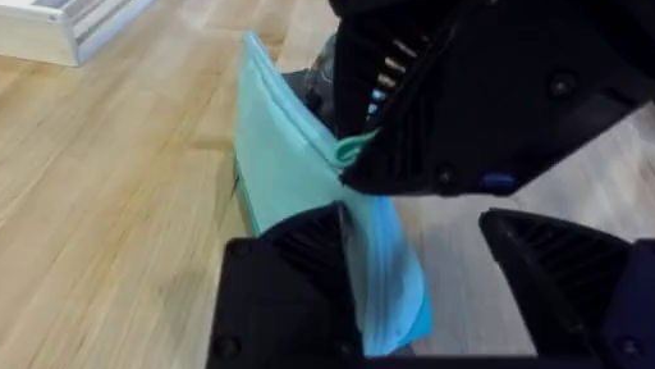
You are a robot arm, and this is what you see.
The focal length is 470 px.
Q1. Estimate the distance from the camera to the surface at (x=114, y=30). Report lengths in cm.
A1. 52.0

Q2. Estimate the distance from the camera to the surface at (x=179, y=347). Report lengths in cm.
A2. 24.2

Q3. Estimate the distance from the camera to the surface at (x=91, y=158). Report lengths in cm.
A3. 35.8

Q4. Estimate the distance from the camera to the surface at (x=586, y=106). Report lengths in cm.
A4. 11.8

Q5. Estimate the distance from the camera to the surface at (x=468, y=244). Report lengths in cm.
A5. 32.6

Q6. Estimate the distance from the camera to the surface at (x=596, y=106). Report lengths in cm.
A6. 11.9

